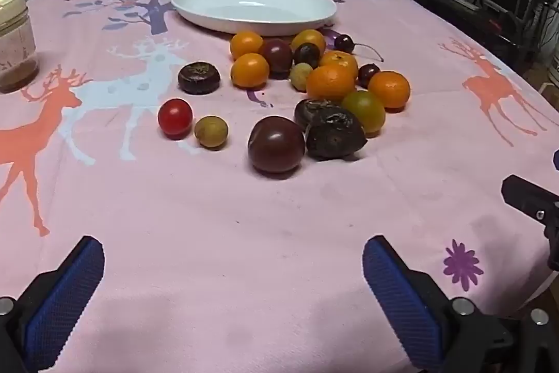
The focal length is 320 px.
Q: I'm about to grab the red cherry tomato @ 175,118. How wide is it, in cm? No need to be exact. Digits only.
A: 3
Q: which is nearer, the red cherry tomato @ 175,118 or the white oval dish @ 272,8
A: red cherry tomato
